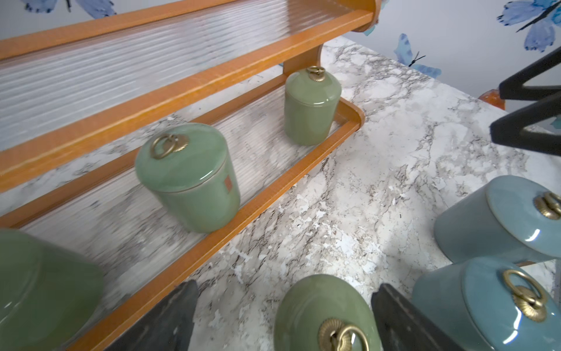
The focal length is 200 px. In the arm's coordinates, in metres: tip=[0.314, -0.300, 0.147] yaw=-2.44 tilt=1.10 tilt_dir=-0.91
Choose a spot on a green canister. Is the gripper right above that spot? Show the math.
Green canister: at (318, 306)
Where the gripper would land: (277, 304)
Offset right in the image ≈ 0.029 m
Offset up in the image ≈ -0.002 m
Image right, in the arm's axes = (cos(yaw), sin(yaw)) = (cos(-2.44), sin(-2.44)) = (-0.764, -0.645)
Image up, in the arm's axes = (-sin(yaw), cos(yaw)) = (0.645, -0.764)
Move = offset right × image right + offset up × image up = 0.029 × (-0.764, -0.645) + (-0.002) × (0.645, -0.764) = (-0.023, -0.017) m
Target = tip + move = (0.314, -0.300) + (-0.023, -0.017) = (0.291, -0.317) m
Distance to move = √((-0.023)² + (-0.017)²) = 0.029 m
Lined up (within 0.02 m)? 0.029 ≥ 0.02, so no
